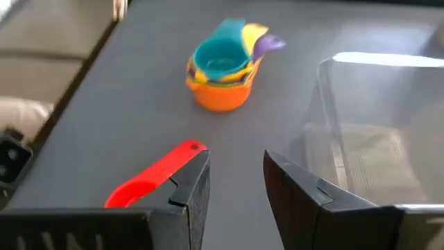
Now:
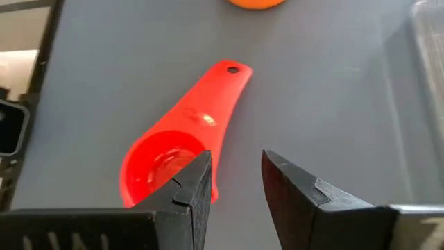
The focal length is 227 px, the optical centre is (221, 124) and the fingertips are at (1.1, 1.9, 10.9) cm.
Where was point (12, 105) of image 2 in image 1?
[23, 148]
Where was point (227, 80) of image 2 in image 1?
[189, 153]
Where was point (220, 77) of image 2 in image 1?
[185, 151]
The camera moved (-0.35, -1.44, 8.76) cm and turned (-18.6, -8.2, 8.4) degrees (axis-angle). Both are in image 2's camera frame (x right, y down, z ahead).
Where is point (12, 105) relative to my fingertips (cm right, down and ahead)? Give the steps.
In image 1: (23, 148)
Lens distortion: small
Without the rotation = (23, 148) rotated by (18.6, 8.2, -8.4) degrees = (74, 99)
Disparity in x = 74 - 12 = 62 px
Pixels from centre = 74 - 221 = -147 px
Depth = (focal length * move right - pixels from centre * move ahead) / disparity = (227 * (-0.35) - (-147) * 8.76) / 62 = (-79.45 - (-1287.72)) / 62 = 1208.27 / 62 = 19.5 cm
Right of the camera ≈ -18.2 cm
Down from the camera ≈ -1.7 cm
From the fingertips = (right, down, depth) - fingertips = (-18.2, -1.7, 19.5) - (1.1, 1.9, 10.9) = (-19.3, -3.6, 8.6) cm
Between the fingers? no
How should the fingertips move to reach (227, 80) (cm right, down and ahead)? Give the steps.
In image 1: (189, 153)
Lens distortion: small
Without the rotation = (189, 153) rotated by (18.6, 8.2, -8.4) degrees = (221, 81)
Disparity in x = 221 - 227 = -6 px, too small to triangulate
Estimated depth ≈ 16.9 cm
Right of the camera = (x - centre x) * depth / focal length = (227 - 221) * 16.9 / 227 = 0.4 cm
Down from the camera = (y - centre y) * depth / focal length = (80 - 124) * 16.9 / 227 = -3.3 cm
From the fingertips = (right, down, depth) - fingertips = (0.4, -3.3, 16.9) - (1.1, 1.9, 10.9) = (-0.7, -5.2, 6.0) cm
Between the fingers? no
